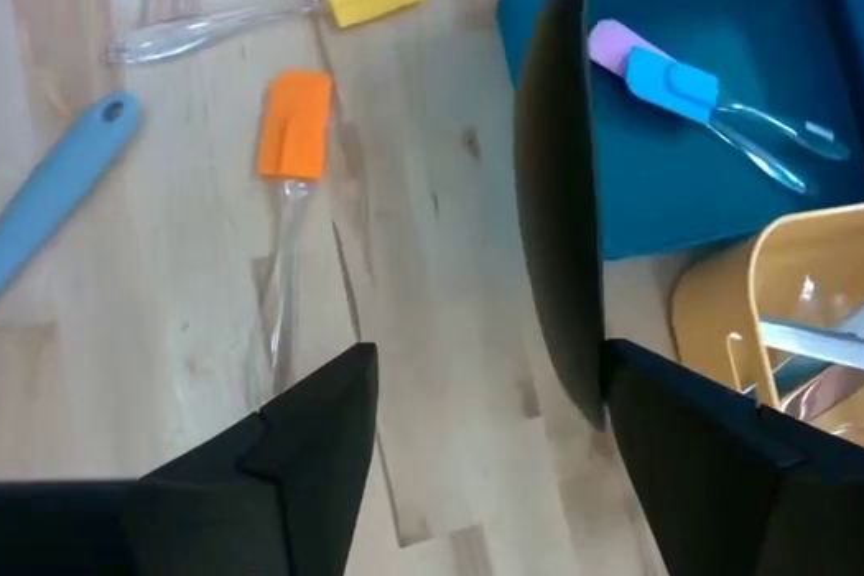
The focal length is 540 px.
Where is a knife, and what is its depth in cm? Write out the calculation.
Location: (63, 180)
Edges: (2, 212), (41, 245)
Size in pixels = sqrt((41 - 2)^2 + (245 - 212)^2) = 51 px
Actual size: about 2.2 cm
Depth = focal length * actual size / size in pixels = 540 * 2.2 / 51 = 23.3 cm
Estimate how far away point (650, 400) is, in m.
0.087
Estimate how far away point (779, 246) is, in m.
0.300
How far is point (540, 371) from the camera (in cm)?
29.0
